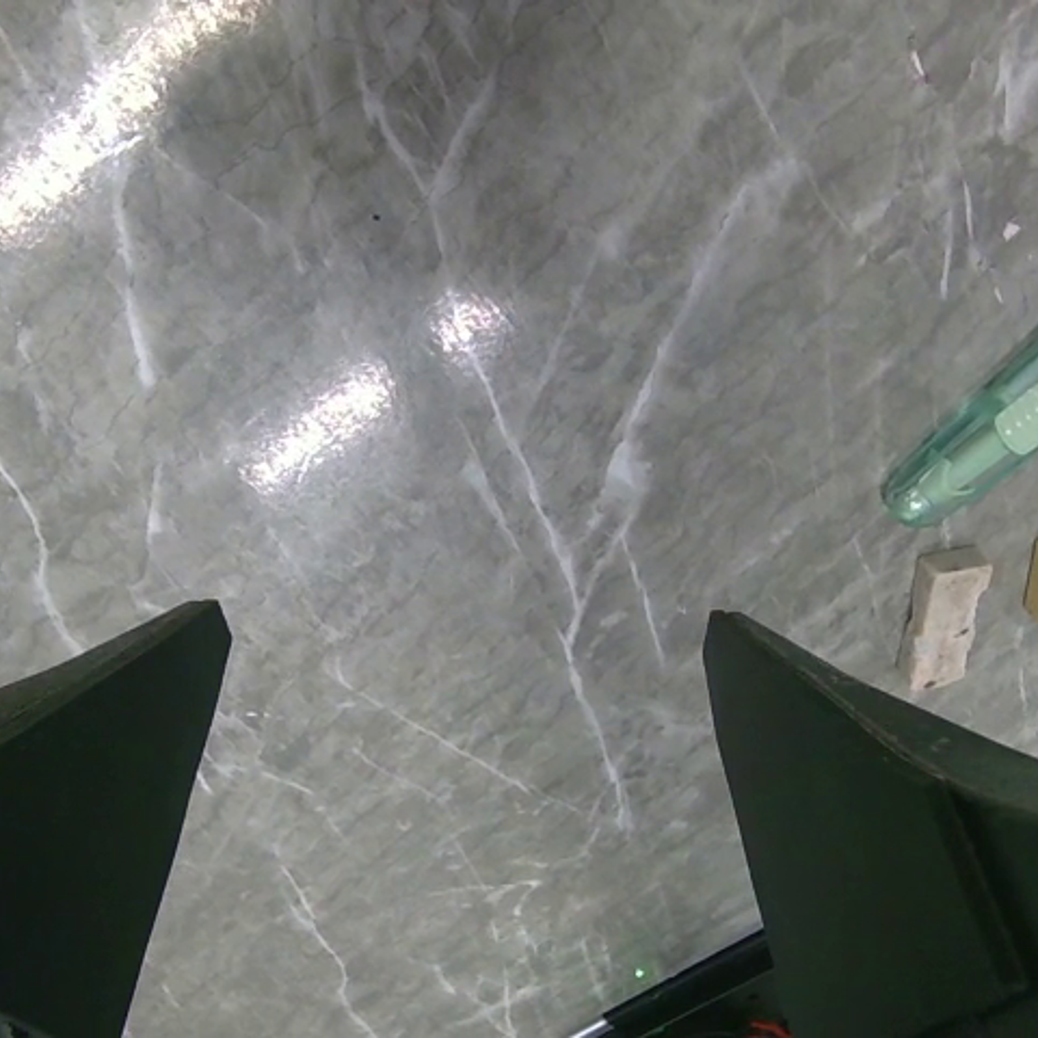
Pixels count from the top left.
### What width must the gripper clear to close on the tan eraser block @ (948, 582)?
Around 2.2 centimetres across.

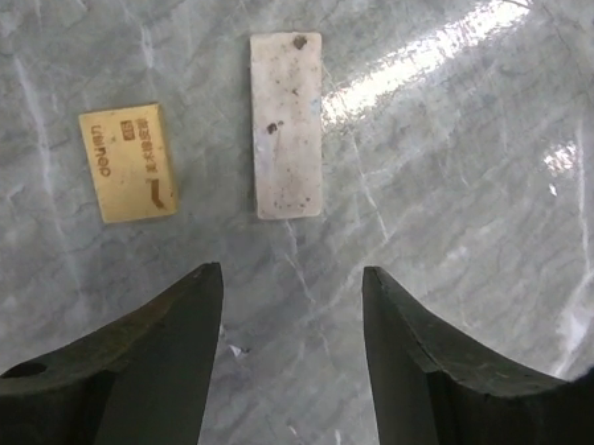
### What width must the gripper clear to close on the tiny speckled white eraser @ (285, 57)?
Around 2.0 centimetres across.

